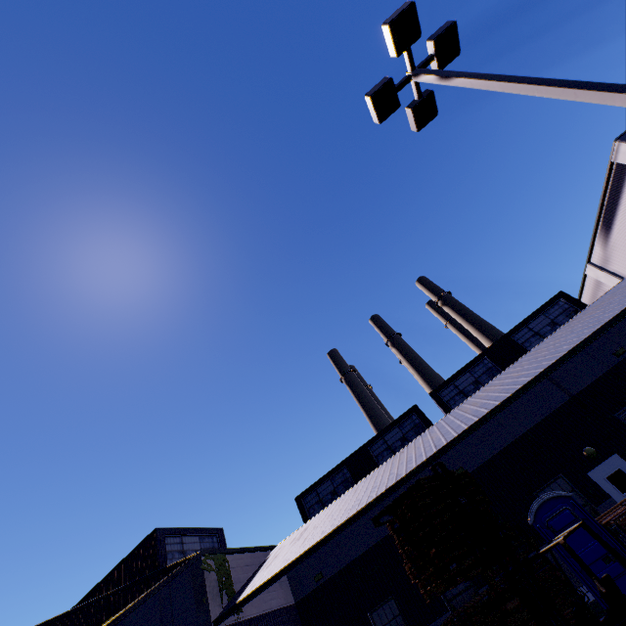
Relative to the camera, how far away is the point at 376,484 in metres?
13.7

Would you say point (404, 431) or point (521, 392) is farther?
point (404, 431)

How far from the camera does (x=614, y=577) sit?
27.0ft

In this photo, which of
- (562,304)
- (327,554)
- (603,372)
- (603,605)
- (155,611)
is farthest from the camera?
(562,304)

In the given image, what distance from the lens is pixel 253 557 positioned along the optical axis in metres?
16.3

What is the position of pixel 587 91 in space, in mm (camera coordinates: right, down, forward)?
(3903, -3152, 4453)

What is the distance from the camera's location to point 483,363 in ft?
67.9

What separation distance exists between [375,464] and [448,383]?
23.8 ft

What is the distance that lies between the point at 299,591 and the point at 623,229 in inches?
961

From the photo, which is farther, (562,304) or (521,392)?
(562,304)

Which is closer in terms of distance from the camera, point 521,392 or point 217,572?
point 521,392

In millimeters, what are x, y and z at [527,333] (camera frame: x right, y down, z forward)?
(13912, 1299, 20281)

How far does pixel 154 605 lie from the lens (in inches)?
543

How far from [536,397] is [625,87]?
50.4 feet

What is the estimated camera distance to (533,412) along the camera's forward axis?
15477 millimetres

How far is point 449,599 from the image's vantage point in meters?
13.8

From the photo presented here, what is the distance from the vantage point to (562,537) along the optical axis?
5.49 metres

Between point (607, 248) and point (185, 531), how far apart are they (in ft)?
90.6

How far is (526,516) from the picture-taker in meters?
13.7

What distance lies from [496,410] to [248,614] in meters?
13.8

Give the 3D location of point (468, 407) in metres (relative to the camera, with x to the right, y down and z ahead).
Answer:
(7.33, 4.46, 14.80)

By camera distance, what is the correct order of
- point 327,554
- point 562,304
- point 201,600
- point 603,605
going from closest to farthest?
point 603,605 → point 201,600 → point 327,554 → point 562,304

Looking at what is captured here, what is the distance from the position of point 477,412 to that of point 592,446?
20.8 feet
